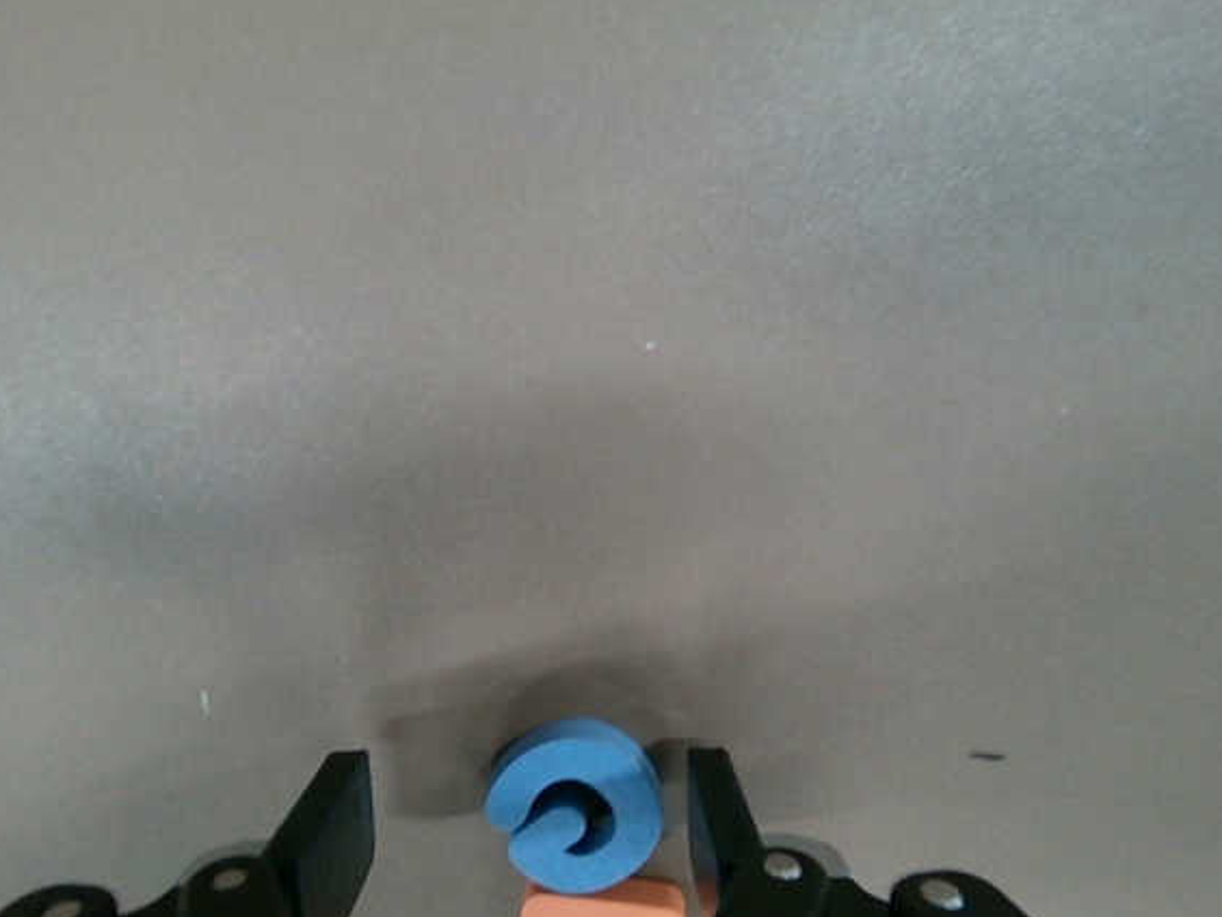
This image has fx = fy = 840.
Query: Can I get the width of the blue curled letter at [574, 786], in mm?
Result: 31mm.
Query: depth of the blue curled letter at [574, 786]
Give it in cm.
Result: 16.1cm.
